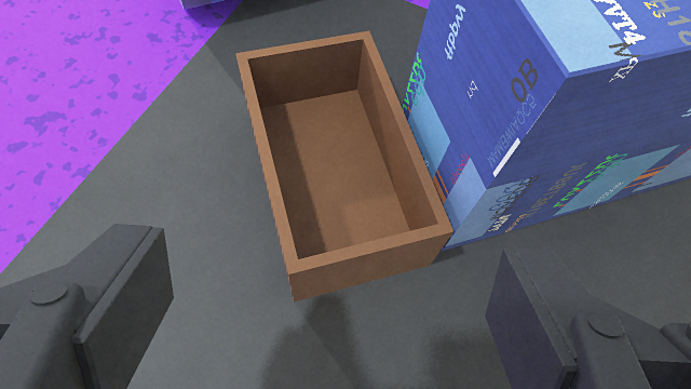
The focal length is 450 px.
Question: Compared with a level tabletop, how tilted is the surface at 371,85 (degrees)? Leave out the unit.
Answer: 90

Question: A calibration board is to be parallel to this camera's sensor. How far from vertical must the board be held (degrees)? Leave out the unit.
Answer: 63

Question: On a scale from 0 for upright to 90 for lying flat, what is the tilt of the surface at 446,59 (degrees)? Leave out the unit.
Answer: 0

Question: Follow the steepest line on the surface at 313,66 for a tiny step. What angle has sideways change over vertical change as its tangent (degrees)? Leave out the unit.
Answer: 0

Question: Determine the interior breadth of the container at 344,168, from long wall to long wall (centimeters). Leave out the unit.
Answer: 5.1

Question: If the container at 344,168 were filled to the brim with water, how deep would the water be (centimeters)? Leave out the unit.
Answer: 3.4

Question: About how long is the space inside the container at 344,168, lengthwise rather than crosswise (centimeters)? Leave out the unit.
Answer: 9.2

